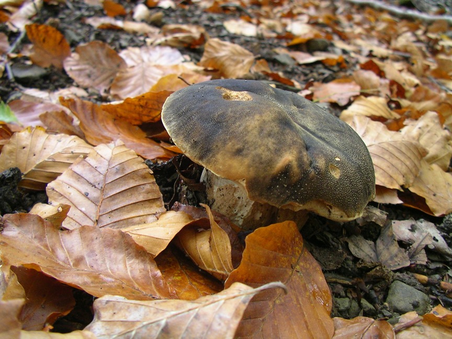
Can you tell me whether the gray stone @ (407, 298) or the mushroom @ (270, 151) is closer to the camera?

Between the mushroom @ (270, 151) and the gray stone @ (407, 298), the nearer to the camera turns out to be the mushroom.

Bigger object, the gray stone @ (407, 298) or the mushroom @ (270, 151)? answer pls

For the gray stone @ (407, 298) versus the mushroom @ (270, 151), the larger object is the mushroom.

